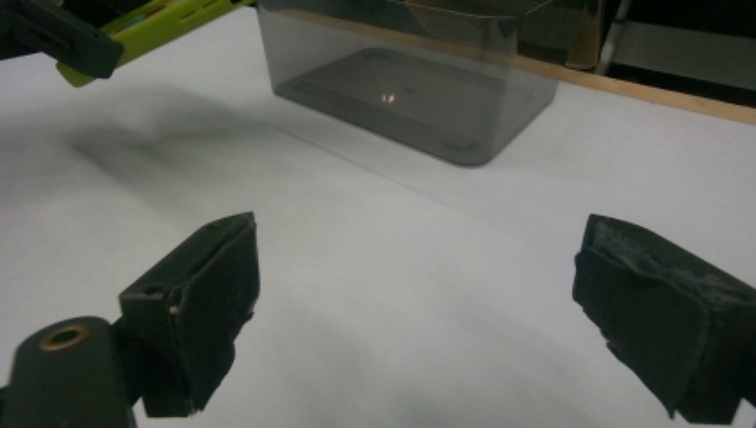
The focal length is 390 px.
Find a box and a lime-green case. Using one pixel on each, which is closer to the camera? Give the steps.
Box: at (407, 66), depth ≈ 25.6 cm
Lime-green case: at (166, 18), depth ≈ 20.9 cm
Depths: 20.9 < 25.6
Closer to the camera: lime-green case
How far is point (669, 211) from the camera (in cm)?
23.9
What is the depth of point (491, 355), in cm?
16.9
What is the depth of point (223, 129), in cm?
31.9
